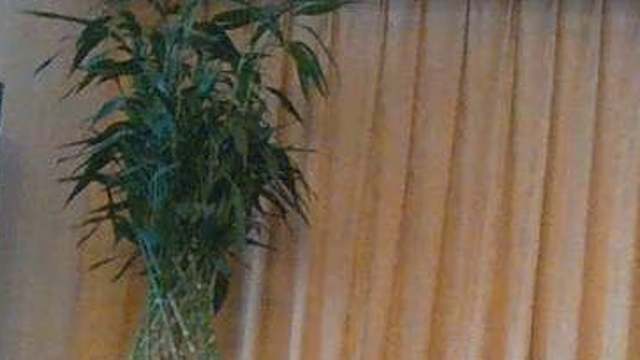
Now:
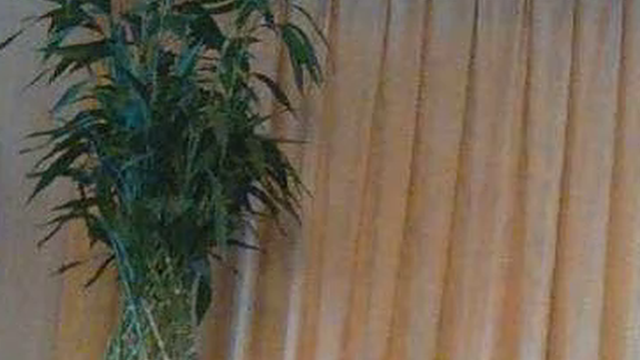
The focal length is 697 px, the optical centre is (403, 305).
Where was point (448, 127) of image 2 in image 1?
[441, 134]
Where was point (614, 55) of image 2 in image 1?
[593, 69]
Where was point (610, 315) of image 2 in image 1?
[589, 306]
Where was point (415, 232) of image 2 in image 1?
[411, 230]
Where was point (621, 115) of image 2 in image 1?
[599, 124]
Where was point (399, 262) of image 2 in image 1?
[396, 257]
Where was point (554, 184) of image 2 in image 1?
[538, 187]
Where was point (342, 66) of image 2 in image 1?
[343, 76]
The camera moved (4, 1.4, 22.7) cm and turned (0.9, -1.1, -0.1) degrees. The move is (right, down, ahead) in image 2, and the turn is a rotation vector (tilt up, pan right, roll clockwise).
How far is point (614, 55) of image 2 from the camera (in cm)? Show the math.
In image 1: (593, 69)
Lens distortion: small
With the camera's turn undone = (593, 69) rotated by (-0.9, 1.1, 0.1) degrees = (607, 80)
Parallax in y = 80 - 55 = 25 px
Pixels from centre = 80 - 305 = -225 px
Depth = (focal length * move down - pixels from centre * move ahead) / parallax = (697 * 1.4 - (-225) * 22.7) / 25 = (975.8 - (-5107.5)) / 25 = 6083.3 / 25 = 243.3 cm
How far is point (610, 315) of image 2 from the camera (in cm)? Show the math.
In image 1: (589, 306)
Lens distortion: small
With the camera's turn undone = (589, 306) rotated by (-0.9, 1.1, 0.1) degrees = (603, 317)
Parallax in x = 603 - 610 = -7 px, too small to triangulate
Depth by eye ~ 235.2 cm
